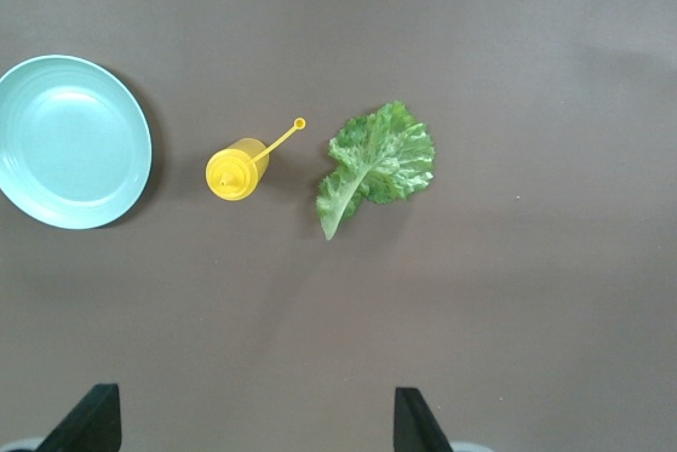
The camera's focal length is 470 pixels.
- If an object at the centre and the yellow squeeze bottle @ (x=236, y=167) were listed from left to right, would the yellow squeeze bottle @ (x=236, y=167) be listed after or before the centre object?
- Before
- Packing a shelf left to right in the order shown in the photo, does the green lettuce leaf go in after or before the yellow squeeze bottle @ (x=236, y=167)?
- After
